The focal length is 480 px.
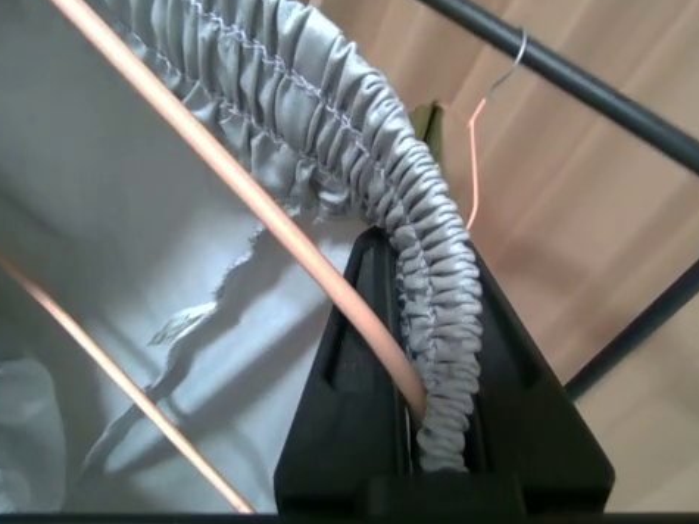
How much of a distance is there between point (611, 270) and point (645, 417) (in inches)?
12.08

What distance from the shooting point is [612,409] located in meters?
0.818

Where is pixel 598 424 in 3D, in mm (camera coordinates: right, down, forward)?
(460, 301, 849)

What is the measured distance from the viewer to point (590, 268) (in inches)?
27.63

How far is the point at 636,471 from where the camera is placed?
2.812ft

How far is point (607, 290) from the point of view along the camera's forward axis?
0.714 meters

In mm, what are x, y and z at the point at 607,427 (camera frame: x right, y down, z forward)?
(475, 306, 845)

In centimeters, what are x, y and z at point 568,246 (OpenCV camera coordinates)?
(33.0, -2.3, 69.7)

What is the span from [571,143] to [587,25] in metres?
0.145

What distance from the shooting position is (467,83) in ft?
2.099

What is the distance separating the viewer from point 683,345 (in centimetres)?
71.3

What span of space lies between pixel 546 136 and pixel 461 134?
0.119 meters

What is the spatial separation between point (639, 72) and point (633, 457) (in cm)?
68.4

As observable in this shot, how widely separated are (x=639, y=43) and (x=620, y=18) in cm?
3.7

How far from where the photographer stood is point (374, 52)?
683 mm

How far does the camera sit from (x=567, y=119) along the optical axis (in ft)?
2.005

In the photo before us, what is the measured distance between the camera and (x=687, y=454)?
0.794 m
